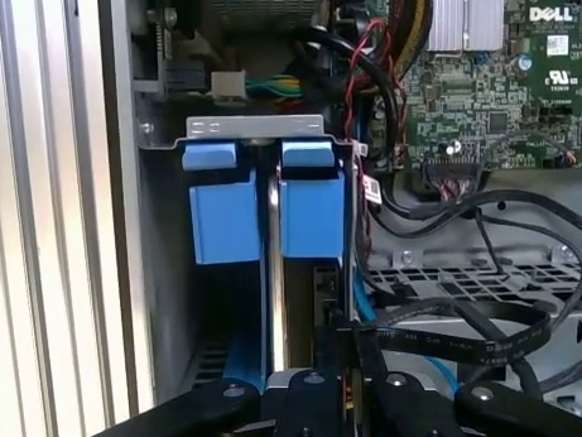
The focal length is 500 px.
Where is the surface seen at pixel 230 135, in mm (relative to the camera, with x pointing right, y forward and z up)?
(-19, 160, 27)

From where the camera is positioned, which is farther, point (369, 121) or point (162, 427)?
point (369, 121)

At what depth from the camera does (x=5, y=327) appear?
0.328 metres

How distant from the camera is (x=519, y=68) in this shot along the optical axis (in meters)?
0.290

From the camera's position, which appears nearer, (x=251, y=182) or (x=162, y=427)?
(x=162, y=427)

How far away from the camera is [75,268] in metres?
0.324

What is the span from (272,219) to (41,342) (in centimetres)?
23.6

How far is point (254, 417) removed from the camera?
0.337 ft

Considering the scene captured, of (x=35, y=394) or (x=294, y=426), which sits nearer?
(x=294, y=426)

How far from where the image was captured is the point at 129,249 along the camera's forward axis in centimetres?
15.4

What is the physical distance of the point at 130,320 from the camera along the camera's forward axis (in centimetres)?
16.0

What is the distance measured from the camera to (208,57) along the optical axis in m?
0.212

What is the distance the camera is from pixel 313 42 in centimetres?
23.0

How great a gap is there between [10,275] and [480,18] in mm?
329

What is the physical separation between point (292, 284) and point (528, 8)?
232mm

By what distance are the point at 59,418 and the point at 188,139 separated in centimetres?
26.6

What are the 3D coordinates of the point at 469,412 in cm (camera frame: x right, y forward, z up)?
(3.4, 9.6, -3.7)

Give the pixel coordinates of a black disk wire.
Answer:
(469, 329)
